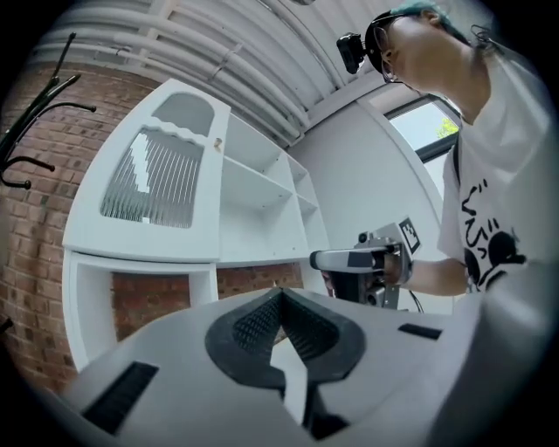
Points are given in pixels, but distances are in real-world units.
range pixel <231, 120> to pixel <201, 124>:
24.4 cm.
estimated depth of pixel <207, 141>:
32.4 cm.
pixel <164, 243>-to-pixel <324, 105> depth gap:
97.8 cm.
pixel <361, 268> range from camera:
15.3 cm.
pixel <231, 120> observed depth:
51.0 cm.
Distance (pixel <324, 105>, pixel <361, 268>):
177.2 cm.
